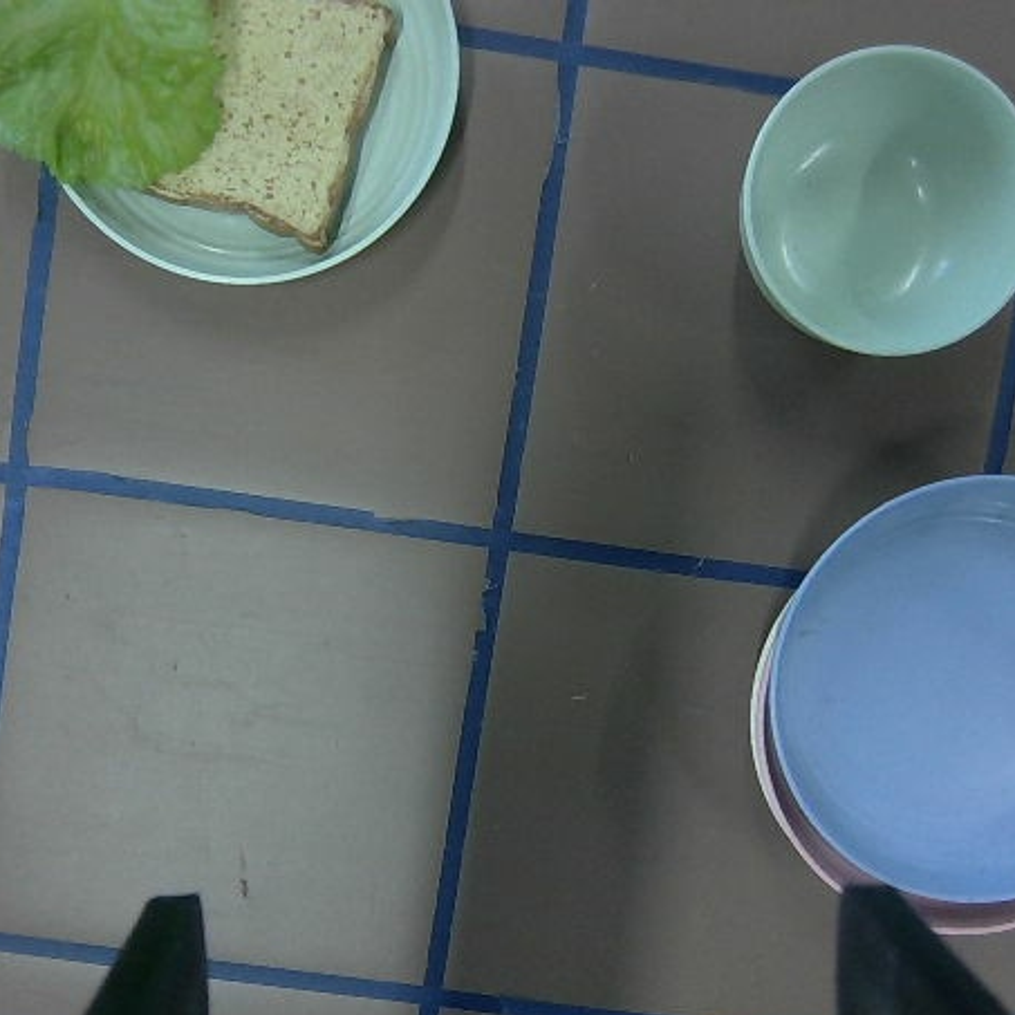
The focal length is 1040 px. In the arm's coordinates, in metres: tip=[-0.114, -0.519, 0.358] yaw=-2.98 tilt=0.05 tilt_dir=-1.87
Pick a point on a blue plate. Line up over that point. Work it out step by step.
Blue plate: pixel (957, 693)
Going straight down, the gripper lands at: (444, 608)
Offset right in the image ≈ 0.260 m
Offset up in the image ≈ -0.046 m
Image right, in the arm's axes = (cos(yaw), sin(yaw)) = (cos(-2.98), sin(-2.98)) = (-0.987, -0.161)
Image up, in the arm's axes = (-sin(yaw), cos(yaw)) = (0.161, -0.987)
Move = offset right × image right + offset up × image up = 0.260 × (-0.987, -0.161) + (-0.046) × (0.161, -0.987) = (-0.264, 0.004) m
Target = tip + move = (-0.114, -0.519) + (-0.264, 0.004) = (-0.378, -0.515) m
Length of the move = √((-0.264)² + 0.004²) = 0.264 m
Lined up before moving (within 0.02 m)? 0.264 ≥ 0.02, so no
